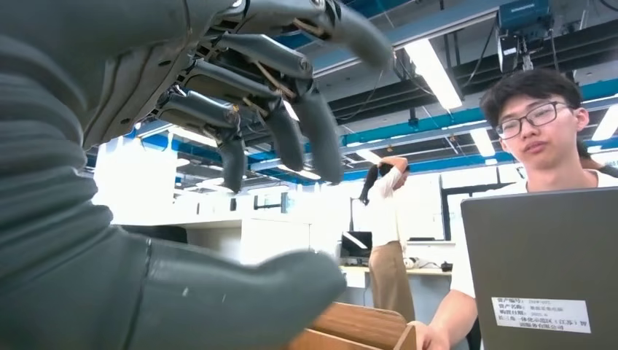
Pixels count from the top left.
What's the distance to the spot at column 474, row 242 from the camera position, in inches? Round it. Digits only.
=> 10
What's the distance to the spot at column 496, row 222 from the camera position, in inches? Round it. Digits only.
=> 9
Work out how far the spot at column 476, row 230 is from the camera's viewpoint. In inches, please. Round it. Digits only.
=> 10
